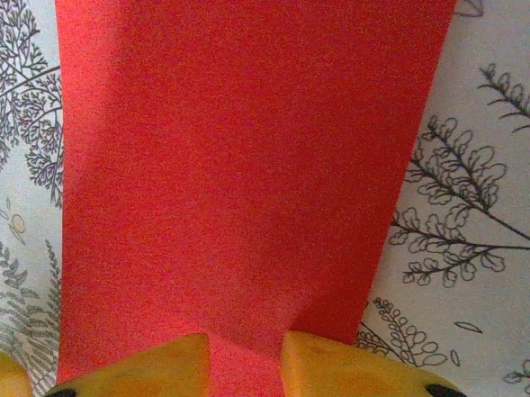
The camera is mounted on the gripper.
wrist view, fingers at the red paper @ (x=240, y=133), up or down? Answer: Up
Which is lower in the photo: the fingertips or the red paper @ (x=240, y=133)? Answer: The fingertips
